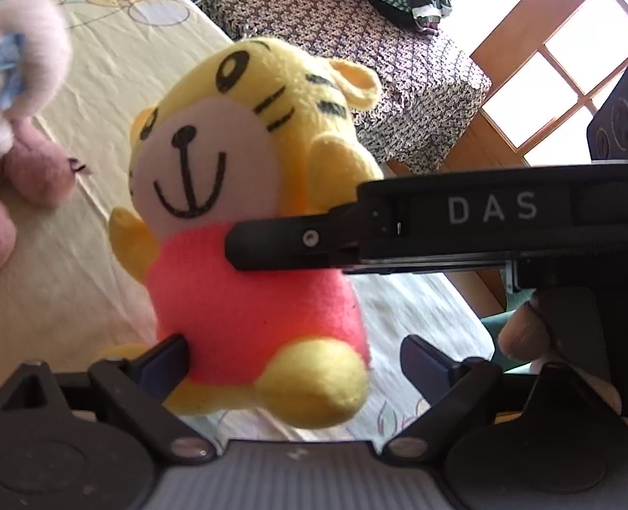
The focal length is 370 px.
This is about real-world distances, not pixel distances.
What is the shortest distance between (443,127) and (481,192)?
1.080 meters

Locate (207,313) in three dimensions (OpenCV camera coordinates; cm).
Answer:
(-3.7, 2.1, 12.7)

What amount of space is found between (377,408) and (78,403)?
0.193 m

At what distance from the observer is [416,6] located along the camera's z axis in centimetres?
77.2

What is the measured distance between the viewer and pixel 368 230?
0.272 feet

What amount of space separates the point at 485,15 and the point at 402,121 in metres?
1.082

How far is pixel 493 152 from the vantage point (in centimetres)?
118.7

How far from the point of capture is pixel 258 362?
0.390 feet

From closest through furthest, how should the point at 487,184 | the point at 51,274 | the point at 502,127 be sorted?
1. the point at 487,184
2. the point at 51,274
3. the point at 502,127

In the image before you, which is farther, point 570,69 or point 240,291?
point 570,69

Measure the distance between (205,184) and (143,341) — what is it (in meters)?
0.112

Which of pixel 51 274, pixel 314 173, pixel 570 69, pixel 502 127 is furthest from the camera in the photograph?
pixel 502 127

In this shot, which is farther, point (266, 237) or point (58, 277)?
point (58, 277)

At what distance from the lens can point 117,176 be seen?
22.0cm

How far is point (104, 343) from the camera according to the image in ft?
0.582

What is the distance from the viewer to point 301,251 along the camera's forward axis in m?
0.113

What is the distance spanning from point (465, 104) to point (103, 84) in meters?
0.952

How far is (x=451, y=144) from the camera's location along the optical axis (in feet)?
3.871

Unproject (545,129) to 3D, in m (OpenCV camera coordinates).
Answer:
(0.792, -0.420, 1.039)

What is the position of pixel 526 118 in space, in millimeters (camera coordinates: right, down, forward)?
(743, -469, 1080)

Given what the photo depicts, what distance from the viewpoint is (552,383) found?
0.078 metres

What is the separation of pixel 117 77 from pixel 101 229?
0.471 ft
